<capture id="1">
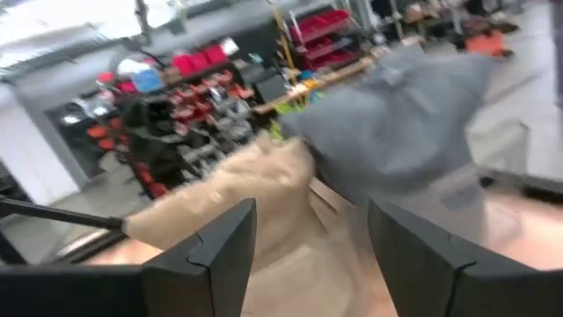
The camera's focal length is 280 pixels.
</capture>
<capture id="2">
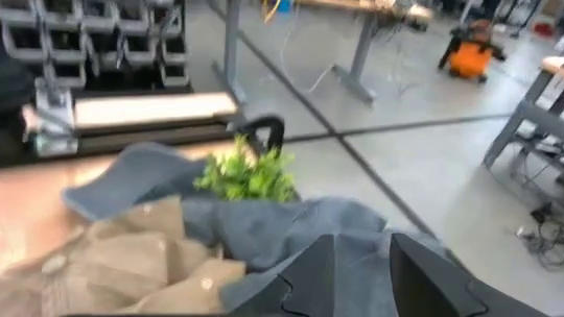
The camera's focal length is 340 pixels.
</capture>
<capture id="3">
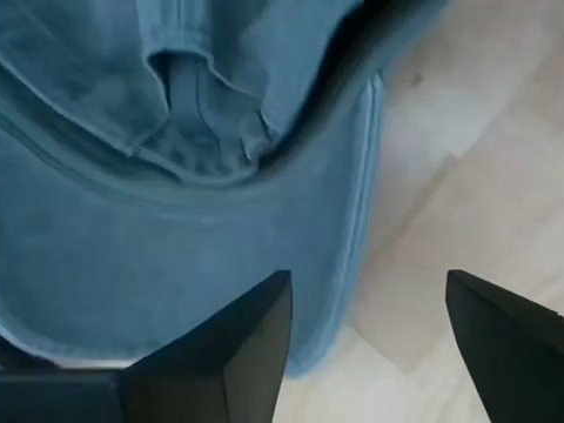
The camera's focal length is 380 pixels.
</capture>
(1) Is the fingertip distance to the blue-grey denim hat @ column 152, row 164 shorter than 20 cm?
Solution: Yes.
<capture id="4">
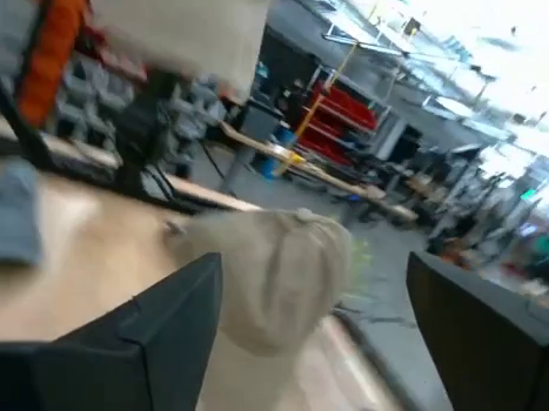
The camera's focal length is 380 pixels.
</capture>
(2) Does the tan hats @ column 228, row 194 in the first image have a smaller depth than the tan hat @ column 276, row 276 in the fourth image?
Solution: Yes.
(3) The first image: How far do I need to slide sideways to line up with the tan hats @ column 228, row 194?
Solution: 5.9 cm left.
